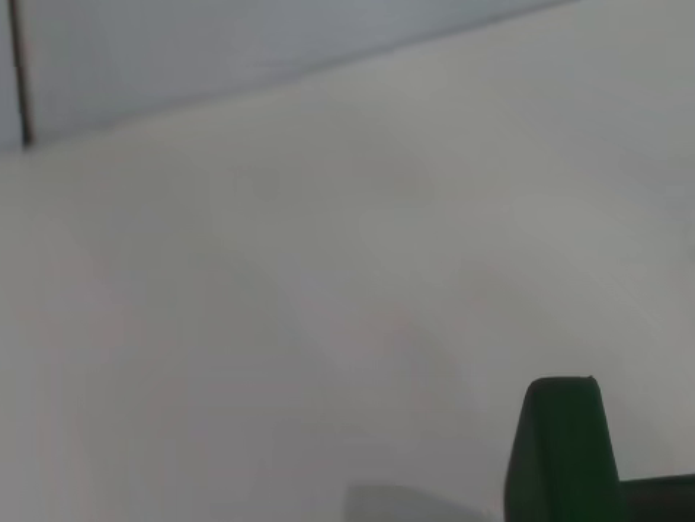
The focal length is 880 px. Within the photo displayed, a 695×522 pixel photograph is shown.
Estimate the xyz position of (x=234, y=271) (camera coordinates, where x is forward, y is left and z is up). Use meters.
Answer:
(0.334, 0.042, -0.004)

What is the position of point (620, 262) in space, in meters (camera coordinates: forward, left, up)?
(0.371, -0.115, -0.001)

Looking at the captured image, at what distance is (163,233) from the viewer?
340 millimetres

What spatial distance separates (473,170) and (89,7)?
172 mm

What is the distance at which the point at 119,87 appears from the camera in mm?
366

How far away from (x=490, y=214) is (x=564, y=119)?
0.087m

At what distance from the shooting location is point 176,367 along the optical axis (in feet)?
0.992

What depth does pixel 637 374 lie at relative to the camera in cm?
33.2

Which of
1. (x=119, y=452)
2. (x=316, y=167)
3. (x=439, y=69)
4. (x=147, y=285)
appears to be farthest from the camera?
(x=439, y=69)

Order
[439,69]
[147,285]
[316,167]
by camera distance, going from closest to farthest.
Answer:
[147,285], [316,167], [439,69]

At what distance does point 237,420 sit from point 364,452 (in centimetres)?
4.3

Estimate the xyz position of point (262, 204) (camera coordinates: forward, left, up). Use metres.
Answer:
(0.359, 0.034, 0.023)

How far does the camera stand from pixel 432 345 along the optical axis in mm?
326

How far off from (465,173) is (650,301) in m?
0.096

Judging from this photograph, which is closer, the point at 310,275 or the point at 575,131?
the point at 310,275

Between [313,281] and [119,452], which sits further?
[313,281]

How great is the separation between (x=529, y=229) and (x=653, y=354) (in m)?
0.073

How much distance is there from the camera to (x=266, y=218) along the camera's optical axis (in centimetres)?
35.4

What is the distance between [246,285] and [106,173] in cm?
7.7

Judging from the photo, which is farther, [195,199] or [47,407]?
[195,199]

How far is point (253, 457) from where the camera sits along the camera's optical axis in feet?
0.935

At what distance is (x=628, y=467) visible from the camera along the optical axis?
30.5 cm

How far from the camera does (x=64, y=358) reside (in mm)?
298
